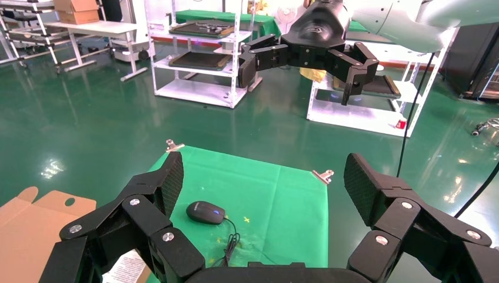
Do you know how wide the mouse is in m? Tell me briefly.

I'd say 0.06 m.

How far off is the mouse from whoever took this picture in m? Tell me briefly.

Somewhere near 0.71 m.

I'd like the distance from the camera to the box at pixel (70, 12). I need it in m. Tell me briefly.

Depth: 3.31 m.

From end to end, how long is the mouse in m? Tell me briefly.

Roughly 0.11 m at its longest.

